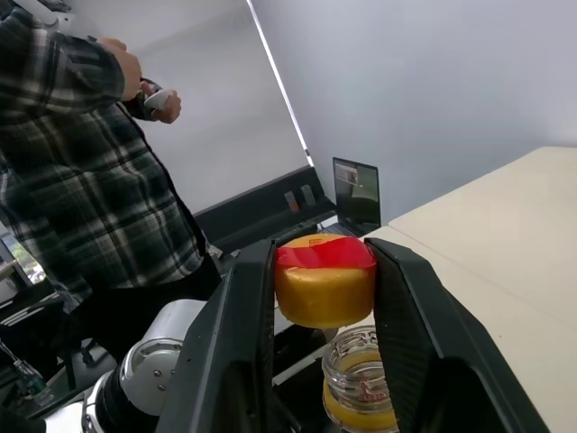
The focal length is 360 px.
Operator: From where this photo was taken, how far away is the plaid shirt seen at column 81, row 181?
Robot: 0.698 meters.
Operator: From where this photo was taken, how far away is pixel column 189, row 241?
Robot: 0.881 meters.
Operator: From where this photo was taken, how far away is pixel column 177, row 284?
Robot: 0.817 meters.
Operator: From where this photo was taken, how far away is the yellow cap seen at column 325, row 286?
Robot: 0.083 meters.
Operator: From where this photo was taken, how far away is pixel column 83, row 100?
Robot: 0.597 meters.
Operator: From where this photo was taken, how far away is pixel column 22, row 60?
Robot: 0.524 meters.
